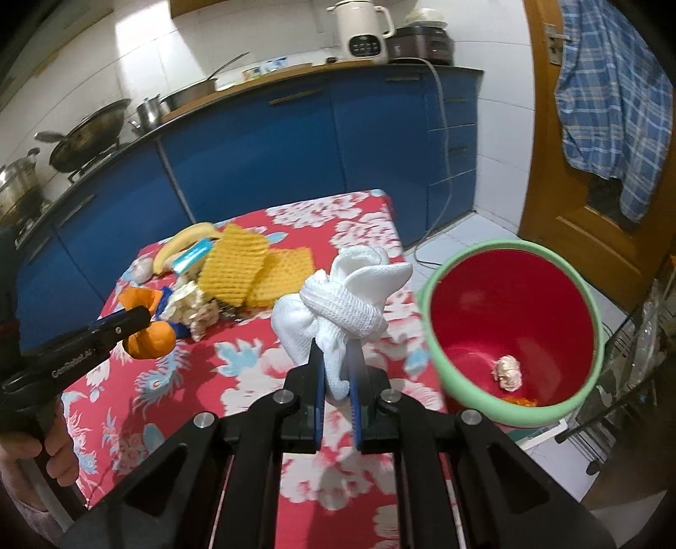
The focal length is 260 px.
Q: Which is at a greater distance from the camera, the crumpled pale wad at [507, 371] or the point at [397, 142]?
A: point at [397, 142]
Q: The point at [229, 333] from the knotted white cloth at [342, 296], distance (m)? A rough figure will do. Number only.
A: 0.20
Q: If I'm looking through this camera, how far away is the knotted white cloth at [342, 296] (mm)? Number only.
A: 117
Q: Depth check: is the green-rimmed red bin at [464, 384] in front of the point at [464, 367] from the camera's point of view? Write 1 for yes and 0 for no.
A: 1
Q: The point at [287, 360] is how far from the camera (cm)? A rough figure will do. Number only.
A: 23
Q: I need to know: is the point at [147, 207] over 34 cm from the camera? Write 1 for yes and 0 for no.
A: 1
